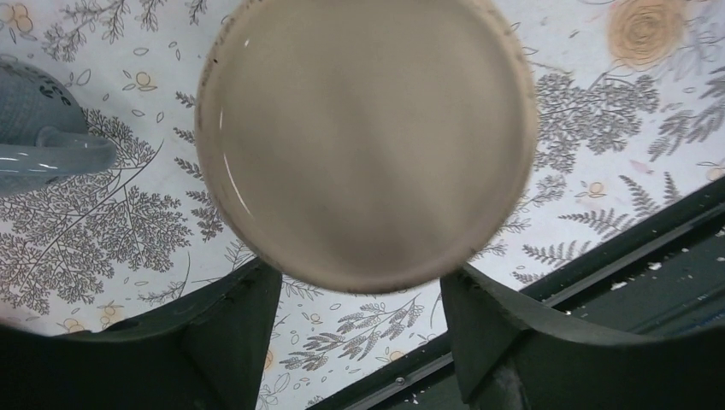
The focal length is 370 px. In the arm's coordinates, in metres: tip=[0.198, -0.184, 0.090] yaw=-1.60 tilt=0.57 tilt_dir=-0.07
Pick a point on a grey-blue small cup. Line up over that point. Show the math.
Grey-blue small cup: pixel (51, 151)
Where the gripper would land: (357, 199)
Gap right in the image ≈ -0.136 m
Gap up in the image ≈ 0.038 m
Image right, in the arm's axes = (cos(yaw), sin(yaw)) = (cos(-1.60), sin(-1.60)) = (-0.029, -1.000)
Image up, in the arm's axes = (-sin(yaw), cos(yaw)) = (1.000, -0.029)
Move = gap right × image right + gap up × image up = -0.136 × (-0.029, -1.000) + 0.038 × (1.000, -0.029) = (0.042, 0.135) m
Goal = tip + move = (0.198, -0.184) + (0.042, 0.135) = (0.240, -0.049) m
Length of the move = √(0.042² + 0.135²) = 0.141 m
Already lined up (within 0.02 m)? 0.141 ≥ 0.02, so no
